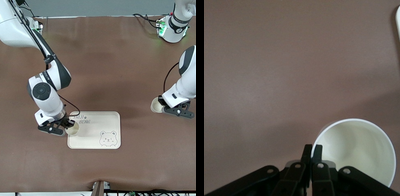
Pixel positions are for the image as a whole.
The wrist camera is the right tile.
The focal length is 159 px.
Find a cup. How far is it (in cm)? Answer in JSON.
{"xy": [362, 151], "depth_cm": 20.5}
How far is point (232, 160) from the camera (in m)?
0.365
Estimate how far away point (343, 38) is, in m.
0.344
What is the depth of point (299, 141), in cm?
36.3
